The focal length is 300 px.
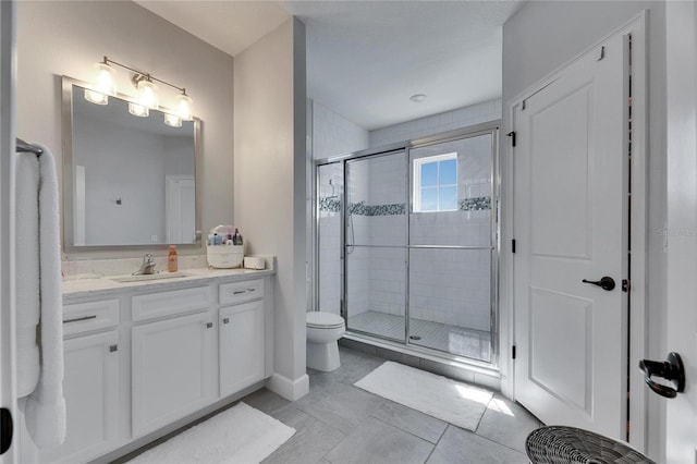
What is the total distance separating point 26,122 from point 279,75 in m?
1.46

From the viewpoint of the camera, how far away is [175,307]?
169 centimetres

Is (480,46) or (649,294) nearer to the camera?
(649,294)

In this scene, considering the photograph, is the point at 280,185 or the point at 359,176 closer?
the point at 280,185

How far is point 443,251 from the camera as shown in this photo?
140 inches

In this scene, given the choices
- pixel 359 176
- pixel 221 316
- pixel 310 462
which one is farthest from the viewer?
pixel 359 176

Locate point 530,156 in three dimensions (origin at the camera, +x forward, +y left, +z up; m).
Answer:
(1.90, -1.17, 0.49)

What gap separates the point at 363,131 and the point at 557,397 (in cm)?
365

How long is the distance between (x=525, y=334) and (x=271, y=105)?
2.41 metres

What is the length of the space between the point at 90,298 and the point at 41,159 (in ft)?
3.73

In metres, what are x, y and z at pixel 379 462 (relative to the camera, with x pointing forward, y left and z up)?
(1.50, -0.16, -1.17)

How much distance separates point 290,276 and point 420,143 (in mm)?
1741

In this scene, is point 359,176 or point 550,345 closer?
point 550,345

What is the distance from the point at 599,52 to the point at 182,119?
260 centimetres

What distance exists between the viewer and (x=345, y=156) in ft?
10.9

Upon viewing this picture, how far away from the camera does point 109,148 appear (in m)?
1.90

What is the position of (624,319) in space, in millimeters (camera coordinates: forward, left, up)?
(1342, -1251, -397)

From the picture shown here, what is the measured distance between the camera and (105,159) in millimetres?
1877

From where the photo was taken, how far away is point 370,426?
5.86 ft

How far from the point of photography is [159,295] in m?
1.63

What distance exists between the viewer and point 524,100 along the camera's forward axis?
196cm

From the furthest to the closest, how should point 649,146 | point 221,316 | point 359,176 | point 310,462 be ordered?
point 359,176
point 221,316
point 310,462
point 649,146

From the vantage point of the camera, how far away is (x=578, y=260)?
1582 millimetres
